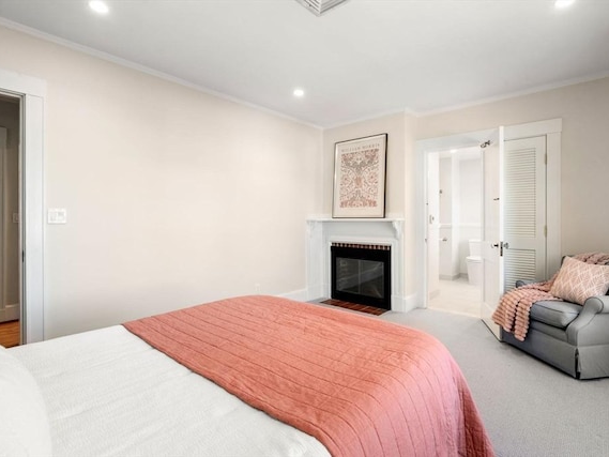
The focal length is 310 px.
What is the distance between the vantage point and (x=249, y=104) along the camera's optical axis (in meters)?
3.80

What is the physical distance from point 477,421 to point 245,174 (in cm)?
322

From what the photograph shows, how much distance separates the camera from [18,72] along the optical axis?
92.4 inches

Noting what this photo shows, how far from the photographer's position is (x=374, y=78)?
10.2 ft

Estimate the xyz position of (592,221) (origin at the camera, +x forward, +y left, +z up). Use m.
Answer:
(2.98, -2.83, 0.07)

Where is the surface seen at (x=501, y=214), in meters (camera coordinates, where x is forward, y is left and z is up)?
(3.05, -1.97, 0.14)

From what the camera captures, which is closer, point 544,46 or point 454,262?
point 544,46

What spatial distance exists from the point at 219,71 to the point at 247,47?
0.53 metres

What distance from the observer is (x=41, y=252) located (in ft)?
7.94

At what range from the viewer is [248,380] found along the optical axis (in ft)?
3.56

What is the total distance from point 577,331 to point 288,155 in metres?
3.52

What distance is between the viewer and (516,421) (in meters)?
1.77

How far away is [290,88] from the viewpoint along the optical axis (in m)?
3.37

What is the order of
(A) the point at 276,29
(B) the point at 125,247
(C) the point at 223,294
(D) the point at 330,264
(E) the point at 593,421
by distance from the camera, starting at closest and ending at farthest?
(E) the point at 593,421, (A) the point at 276,29, (B) the point at 125,247, (C) the point at 223,294, (D) the point at 330,264

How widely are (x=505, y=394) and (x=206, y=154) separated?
11.0ft

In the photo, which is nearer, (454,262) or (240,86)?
(240,86)

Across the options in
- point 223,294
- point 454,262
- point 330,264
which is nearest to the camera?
point 223,294

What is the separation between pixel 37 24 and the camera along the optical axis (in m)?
2.32

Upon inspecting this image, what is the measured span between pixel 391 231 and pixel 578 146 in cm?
212

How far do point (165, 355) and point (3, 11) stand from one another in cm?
262

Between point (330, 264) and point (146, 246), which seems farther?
point (330, 264)

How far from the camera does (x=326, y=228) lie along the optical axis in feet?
15.9

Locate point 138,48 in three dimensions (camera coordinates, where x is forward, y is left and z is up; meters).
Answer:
(2.62, 1.37, 1.49)
